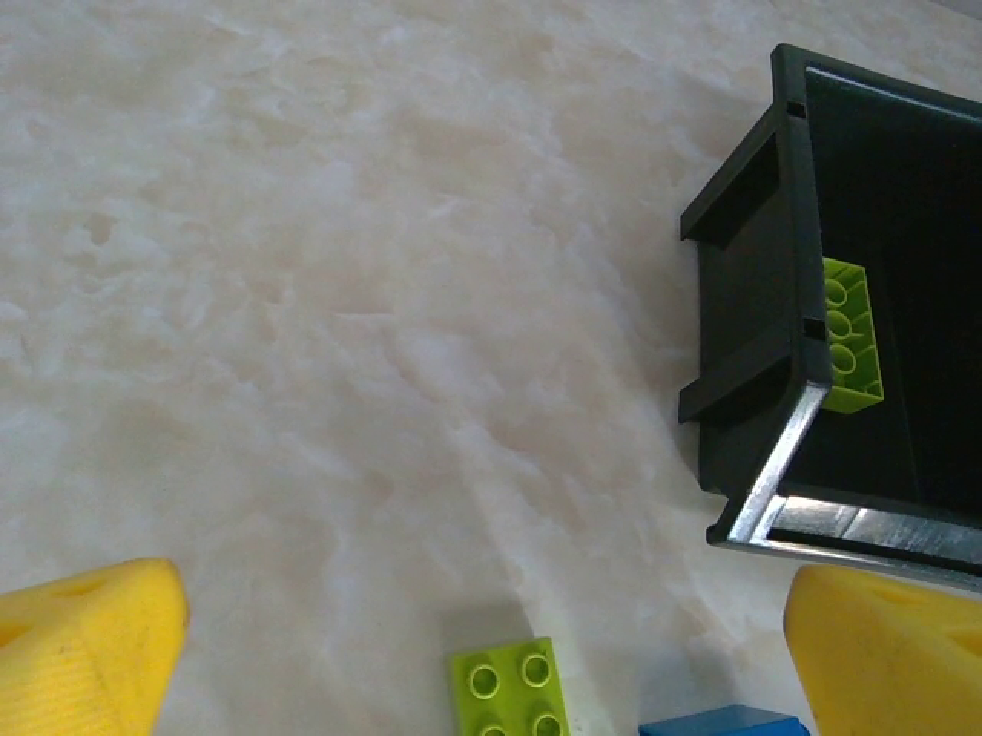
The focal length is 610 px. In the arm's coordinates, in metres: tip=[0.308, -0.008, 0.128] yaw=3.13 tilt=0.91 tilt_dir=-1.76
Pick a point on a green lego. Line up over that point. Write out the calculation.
Green lego: pixel (852, 339)
Going straight down, the gripper lands at: (403, 622)
Error right in the picture ≈ 0.177 m
Error up in the picture ≈ 0.110 m
Picture right, in the arm's axes = (cos(yaw), sin(yaw)) = (cos(3.13), sin(3.13)) = (-1.000, 0.012)
Picture up, in the arm's axes = (-sin(yaw), cos(yaw)) = (-0.012, -1.000)
Move = error right * picture right + error up * picture up = 0.177 * (-1.000, 0.012) + 0.110 * (-0.012, -1.000) = (-0.178, -0.108) m
Goal = tip + move = (0.308, -0.008) + (-0.178, -0.108) = (0.130, -0.116) m
Length of the move = sqrt((-0.178)^2 + (-0.108)^2) = 0.208 m
Lined up already (within 0.02 m)? 0.208 >= 0.02, so no
